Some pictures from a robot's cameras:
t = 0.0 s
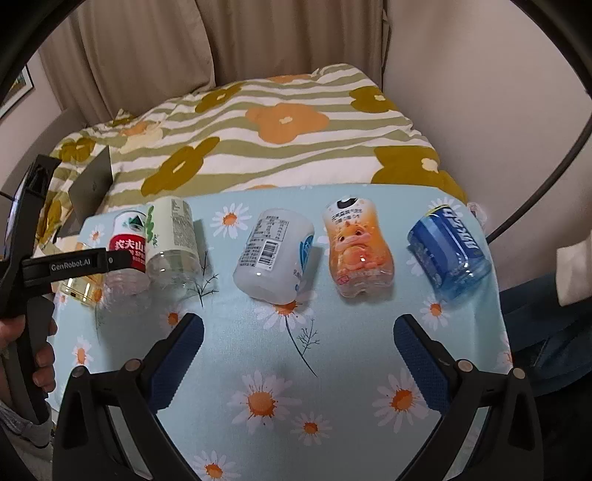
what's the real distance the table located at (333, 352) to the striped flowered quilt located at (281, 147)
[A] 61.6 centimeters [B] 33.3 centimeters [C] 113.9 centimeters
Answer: [A] 61.6 centimeters
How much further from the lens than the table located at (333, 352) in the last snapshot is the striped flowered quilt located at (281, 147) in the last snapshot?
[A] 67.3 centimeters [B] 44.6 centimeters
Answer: [B] 44.6 centimeters
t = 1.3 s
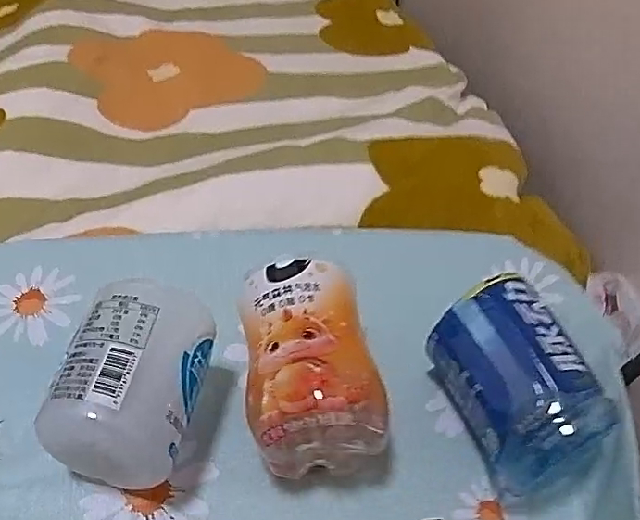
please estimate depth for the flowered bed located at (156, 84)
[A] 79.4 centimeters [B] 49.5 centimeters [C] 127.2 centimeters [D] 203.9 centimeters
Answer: [A] 79.4 centimeters
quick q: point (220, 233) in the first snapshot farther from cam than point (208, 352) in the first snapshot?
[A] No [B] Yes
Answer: [B] Yes
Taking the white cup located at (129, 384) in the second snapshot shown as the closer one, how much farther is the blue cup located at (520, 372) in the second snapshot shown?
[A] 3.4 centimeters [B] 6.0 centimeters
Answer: [A] 3.4 centimeters
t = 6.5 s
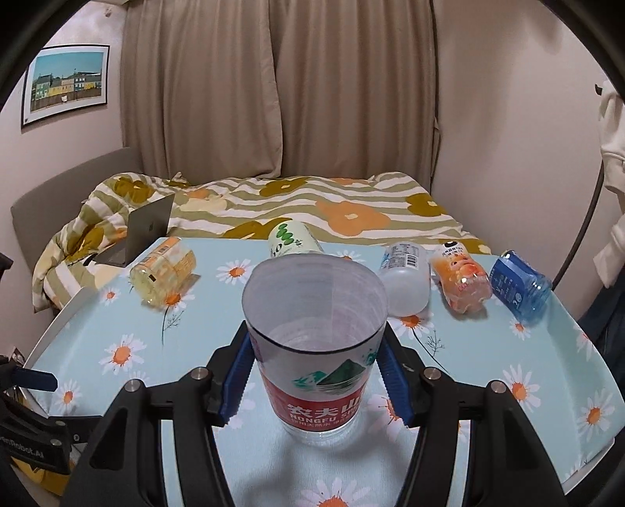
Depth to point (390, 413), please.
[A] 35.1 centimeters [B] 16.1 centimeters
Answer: [B] 16.1 centimeters
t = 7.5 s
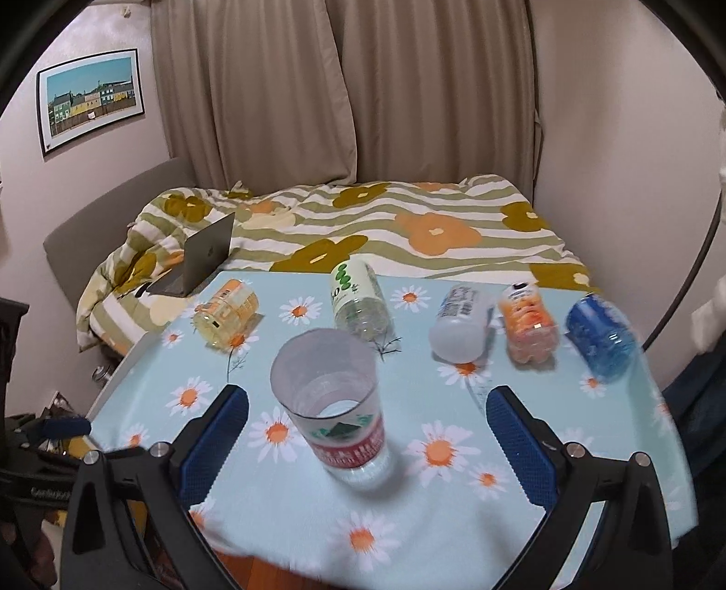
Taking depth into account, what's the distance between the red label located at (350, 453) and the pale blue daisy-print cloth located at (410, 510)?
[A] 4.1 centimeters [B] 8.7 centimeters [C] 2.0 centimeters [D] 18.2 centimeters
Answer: [B] 8.7 centimeters
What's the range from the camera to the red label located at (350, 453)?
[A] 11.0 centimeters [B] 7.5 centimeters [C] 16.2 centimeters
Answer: [C] 16.2 centimeters
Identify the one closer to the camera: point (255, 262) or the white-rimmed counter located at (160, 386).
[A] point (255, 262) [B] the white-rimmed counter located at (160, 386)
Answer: [B] the white-rimmed counter located at (160, 386)
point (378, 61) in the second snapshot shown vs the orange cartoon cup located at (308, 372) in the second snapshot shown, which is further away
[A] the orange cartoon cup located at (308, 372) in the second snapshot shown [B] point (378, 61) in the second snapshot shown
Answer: [B] point (378, 61) in the second snapshot shown
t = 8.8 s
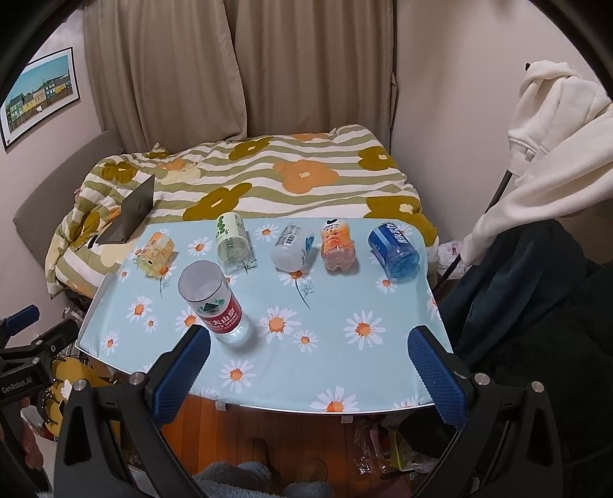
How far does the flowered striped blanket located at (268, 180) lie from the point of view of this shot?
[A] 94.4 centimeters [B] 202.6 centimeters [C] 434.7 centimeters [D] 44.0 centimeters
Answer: [A] 94.4 centimeters
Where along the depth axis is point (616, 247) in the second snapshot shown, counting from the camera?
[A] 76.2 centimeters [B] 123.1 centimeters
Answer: [A] 76.2 centimeters
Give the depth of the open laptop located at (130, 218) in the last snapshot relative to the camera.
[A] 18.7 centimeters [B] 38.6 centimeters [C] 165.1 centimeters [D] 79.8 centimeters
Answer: [D] 79.8 centimeters
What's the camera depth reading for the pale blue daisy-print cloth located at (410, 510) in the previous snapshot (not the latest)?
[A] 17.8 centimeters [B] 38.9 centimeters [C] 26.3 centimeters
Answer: [A] 17.8 centimeters
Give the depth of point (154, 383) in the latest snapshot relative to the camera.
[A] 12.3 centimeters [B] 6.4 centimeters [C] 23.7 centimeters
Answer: [B] 6.4 centimeters
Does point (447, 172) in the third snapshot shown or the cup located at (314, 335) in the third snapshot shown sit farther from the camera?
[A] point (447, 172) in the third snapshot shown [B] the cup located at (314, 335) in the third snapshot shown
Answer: [A] point (447, 172) in the third snapshot shown
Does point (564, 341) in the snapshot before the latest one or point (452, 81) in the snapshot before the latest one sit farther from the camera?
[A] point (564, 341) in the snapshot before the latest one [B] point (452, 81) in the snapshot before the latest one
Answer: [B] point (452, 81) in the snapshot before the latest one
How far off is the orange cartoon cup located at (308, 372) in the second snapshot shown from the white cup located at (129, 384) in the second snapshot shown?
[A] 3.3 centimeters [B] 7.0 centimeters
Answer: [B] 7.0 centimeters
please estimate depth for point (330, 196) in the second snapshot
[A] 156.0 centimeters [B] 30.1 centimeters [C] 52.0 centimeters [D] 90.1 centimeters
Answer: [C] 52.0 centimeters
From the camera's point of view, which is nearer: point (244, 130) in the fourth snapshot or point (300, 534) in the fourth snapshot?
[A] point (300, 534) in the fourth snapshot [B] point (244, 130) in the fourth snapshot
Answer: [A] point (300, 534) in the fourth snapshot
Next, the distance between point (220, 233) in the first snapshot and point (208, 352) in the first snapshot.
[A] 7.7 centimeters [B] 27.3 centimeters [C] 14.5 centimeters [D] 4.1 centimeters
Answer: [C] 14.5 centimeters
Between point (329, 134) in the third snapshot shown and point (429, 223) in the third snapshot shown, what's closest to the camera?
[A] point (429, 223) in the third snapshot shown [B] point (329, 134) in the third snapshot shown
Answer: [A] point (429, 223) in the third snapshot shown
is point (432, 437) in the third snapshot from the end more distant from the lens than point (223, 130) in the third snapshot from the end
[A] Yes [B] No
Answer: [B] No
